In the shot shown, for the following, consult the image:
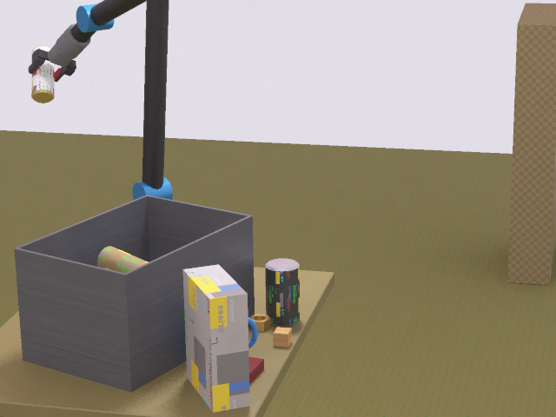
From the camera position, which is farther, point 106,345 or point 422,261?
point 422,261

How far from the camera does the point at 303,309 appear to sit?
111.03 inches

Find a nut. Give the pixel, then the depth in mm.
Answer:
(261,322), 2709 mm

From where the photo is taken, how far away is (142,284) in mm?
2439

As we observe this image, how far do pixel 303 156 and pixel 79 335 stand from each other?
4582mm

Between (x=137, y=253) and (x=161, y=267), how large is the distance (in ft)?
1.188

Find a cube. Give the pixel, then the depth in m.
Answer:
(282,337), 2.635 m

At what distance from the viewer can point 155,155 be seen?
2941 mm

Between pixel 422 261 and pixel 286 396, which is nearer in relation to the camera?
pixel 286 396

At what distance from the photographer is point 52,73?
3304 millimetres

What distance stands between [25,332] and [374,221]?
11.699 feet

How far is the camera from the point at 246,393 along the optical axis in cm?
239.2

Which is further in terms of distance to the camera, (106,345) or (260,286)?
(260,286)

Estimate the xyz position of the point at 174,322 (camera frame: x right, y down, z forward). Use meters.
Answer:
(-0.188, 0.206, 2.537)

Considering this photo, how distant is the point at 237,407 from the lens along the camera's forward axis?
94.28 inches

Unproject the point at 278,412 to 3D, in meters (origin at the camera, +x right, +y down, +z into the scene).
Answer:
(0.001, 0.622, 4.289)

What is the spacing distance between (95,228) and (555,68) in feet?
8.950

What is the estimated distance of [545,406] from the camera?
169.33 inches

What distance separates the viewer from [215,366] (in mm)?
2356
